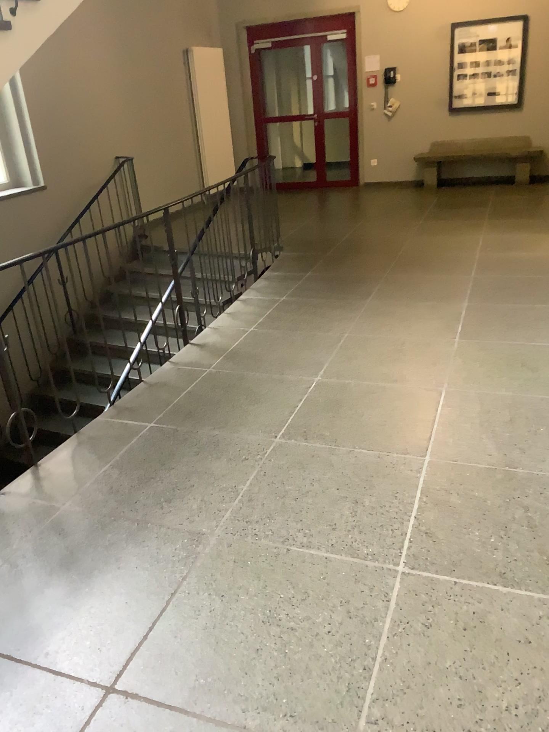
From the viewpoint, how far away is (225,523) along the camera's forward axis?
232 centimetres

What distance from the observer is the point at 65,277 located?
2984mm

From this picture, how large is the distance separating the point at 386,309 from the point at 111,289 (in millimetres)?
1944

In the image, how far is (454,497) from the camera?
234cm

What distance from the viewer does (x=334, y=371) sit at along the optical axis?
3471 millimetres

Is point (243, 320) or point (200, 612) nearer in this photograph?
point (200, 612)

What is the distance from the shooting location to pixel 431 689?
5.30 ft

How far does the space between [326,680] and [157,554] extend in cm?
79

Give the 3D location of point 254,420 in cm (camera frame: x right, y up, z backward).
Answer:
(-9, -31, -304)

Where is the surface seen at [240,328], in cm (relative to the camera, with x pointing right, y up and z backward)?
(-23, 20, -422)

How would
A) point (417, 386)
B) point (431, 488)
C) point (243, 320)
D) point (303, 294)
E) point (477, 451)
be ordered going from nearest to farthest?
point (431, 488) → point (477, 451) → point (417, 386) → point (243, 320) → point (303, 294)

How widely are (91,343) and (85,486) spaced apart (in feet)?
2.63

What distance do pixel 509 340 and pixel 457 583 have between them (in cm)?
209

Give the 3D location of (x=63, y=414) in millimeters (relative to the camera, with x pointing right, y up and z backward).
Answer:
(-1025, -276, -2961)

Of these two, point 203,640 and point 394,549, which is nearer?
point 203,640

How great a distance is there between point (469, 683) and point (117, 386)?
7.49ft

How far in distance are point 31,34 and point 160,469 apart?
108 inches

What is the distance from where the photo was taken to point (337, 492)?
2447 millimetres

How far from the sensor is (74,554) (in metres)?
2.22

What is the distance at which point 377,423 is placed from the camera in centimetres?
291

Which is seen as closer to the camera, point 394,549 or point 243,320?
point 394,549

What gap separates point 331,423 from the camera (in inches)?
116

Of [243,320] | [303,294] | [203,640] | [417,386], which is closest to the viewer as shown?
[203,640]
